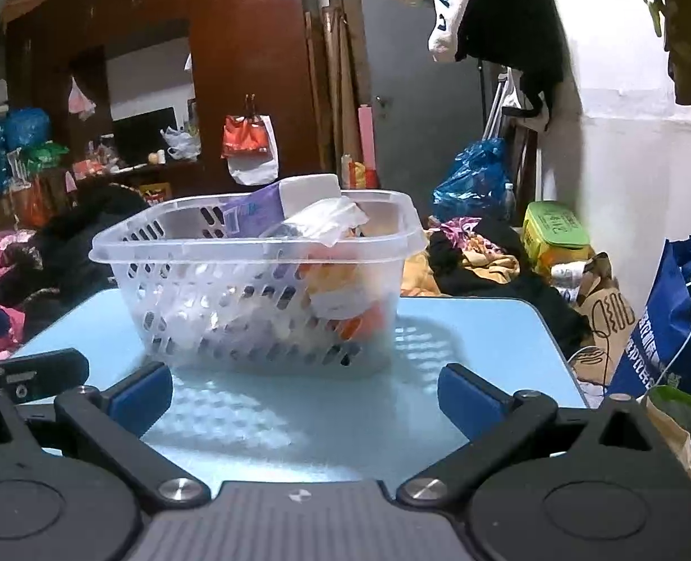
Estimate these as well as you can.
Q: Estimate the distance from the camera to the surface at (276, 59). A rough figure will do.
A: 2.2 m
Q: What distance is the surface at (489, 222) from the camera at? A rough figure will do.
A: 1.3 m
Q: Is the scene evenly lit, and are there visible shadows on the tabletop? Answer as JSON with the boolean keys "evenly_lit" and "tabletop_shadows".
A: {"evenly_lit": false, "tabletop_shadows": true}
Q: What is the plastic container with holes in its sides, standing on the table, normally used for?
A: It is normally used for holding and carrying household items or laundry.
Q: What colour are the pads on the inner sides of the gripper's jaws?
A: The pads are dark blue.
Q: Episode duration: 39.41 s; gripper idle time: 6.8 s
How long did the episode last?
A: The episode lasted 39.41 s.
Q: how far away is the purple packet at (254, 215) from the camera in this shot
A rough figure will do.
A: 0.4 m
